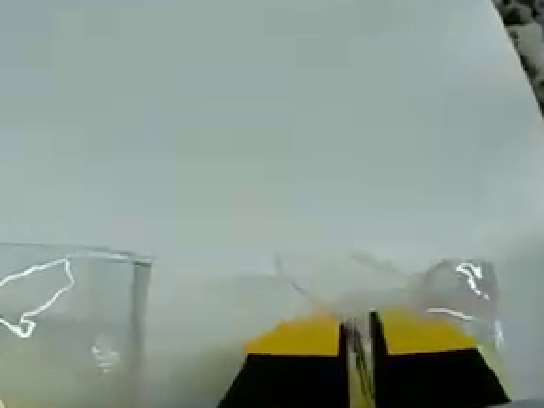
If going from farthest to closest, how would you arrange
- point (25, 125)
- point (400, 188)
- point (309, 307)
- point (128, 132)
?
point (400, 188), point (309, 307), point (128, 132), point (25, 125)

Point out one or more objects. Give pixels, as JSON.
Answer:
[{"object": "bag", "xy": [383, 288]}]

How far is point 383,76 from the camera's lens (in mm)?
234

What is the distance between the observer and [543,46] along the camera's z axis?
2713mm

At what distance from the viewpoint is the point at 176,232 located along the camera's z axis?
0.401 feet

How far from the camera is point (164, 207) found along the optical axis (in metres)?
0.122

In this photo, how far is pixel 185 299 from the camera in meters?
0.117

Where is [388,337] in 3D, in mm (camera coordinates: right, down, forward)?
(26, 33, 90)

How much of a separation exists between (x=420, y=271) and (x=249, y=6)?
0.514 ft

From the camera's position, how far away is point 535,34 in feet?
8.909

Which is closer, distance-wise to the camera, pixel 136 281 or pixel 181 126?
pixel 136 281

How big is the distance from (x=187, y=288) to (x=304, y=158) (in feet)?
0.253

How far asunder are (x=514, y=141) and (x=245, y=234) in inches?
15.03

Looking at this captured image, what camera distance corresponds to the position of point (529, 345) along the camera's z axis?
9.91 inches

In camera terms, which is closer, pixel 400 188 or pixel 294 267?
pixel 294 267

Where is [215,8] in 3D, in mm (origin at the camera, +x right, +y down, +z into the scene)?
(-28, -83, 159)

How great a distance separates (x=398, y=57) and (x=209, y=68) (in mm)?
165

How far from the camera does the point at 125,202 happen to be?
11.5 cm
